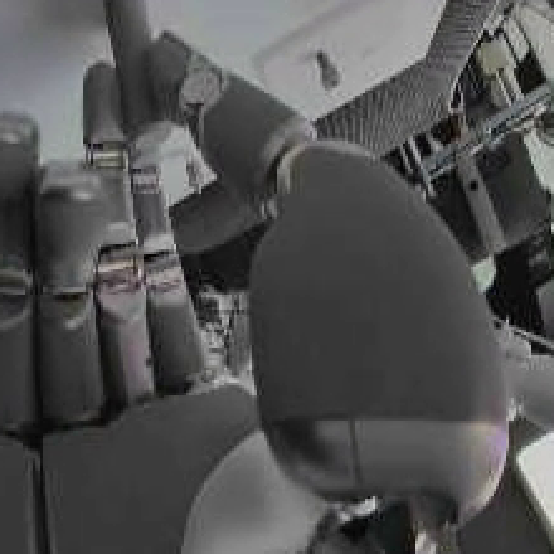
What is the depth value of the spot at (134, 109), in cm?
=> 9.2
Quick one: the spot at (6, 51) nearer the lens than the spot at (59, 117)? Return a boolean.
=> true
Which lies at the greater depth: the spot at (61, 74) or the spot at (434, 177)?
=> spot at (434, 177)
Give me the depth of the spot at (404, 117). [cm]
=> 50.9
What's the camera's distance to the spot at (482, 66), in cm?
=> 114.7
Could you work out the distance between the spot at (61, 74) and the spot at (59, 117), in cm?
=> 3.3
